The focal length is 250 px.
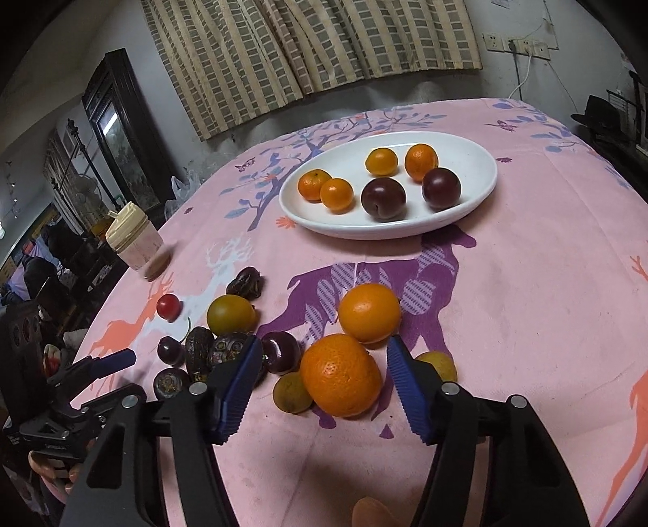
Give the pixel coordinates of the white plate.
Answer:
[482,190]

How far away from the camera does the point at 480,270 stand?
0.160 meters

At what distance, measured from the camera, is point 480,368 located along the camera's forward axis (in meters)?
0.117

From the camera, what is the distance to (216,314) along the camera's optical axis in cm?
18.3

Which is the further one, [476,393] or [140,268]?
[140,268]

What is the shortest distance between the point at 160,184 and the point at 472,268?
1736 millimetres

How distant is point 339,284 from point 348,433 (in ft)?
0.378

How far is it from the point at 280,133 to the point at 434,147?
106.8cm

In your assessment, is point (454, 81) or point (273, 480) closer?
point (273, 480)

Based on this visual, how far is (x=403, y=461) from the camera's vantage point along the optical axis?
3.84 inches

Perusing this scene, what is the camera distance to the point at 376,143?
1.127ft

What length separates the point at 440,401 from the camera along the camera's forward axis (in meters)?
0.064

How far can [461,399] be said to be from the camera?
6.2 centimetres

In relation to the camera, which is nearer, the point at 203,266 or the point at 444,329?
the point at 444,329

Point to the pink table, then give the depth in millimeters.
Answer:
(526,304), 127 millimeters

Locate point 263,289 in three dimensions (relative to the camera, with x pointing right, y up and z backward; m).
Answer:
(-0.058, -0.012, -0.229)

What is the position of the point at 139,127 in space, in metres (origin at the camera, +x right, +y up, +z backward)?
(-1.169, 0.935, -1.020)

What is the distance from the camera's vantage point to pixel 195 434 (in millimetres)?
52

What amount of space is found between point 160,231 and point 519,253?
25.15 inches
